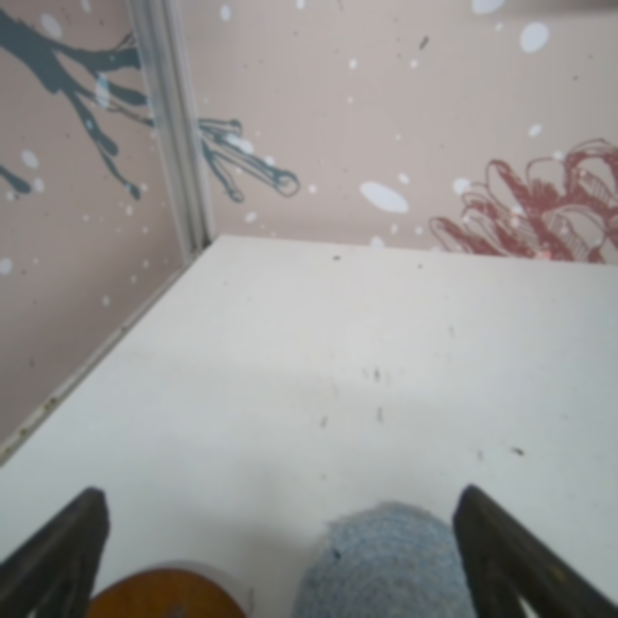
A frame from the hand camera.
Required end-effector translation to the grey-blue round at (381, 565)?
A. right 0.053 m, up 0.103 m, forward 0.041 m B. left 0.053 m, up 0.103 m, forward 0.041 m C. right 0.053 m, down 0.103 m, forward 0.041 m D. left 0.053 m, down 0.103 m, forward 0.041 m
C
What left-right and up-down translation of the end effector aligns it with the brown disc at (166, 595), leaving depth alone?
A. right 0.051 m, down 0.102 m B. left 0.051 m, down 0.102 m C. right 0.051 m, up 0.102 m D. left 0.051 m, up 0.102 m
B
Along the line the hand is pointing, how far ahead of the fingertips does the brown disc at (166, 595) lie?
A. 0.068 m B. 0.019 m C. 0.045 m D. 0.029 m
D
